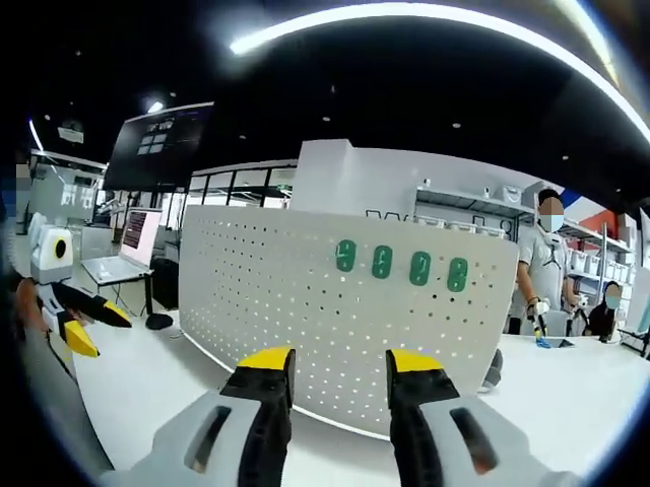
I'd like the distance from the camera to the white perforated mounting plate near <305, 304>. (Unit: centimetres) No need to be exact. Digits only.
32
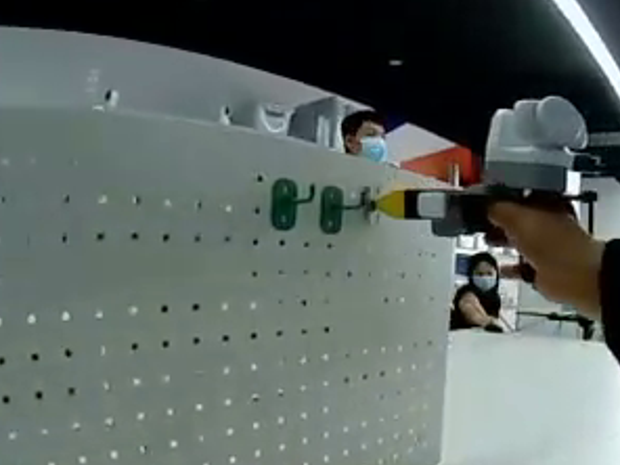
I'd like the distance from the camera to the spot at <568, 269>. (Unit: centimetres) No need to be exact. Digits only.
28
